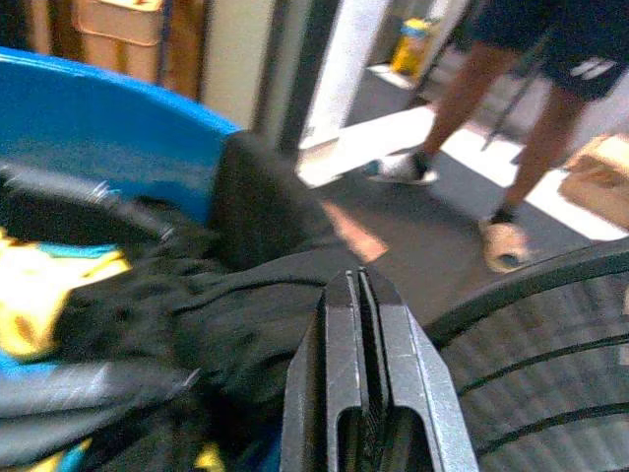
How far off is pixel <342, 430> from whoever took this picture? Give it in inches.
About 2.6 in from the camera.
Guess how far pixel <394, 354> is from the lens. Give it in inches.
Approximately 3.0 in.
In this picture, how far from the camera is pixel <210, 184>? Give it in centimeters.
It's 26.3 cm away.
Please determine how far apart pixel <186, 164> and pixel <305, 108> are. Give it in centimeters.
Estimated: 84.1 cm.
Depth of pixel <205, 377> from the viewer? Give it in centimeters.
Close to 14.2 cm.
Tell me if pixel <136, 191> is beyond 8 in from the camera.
Yes
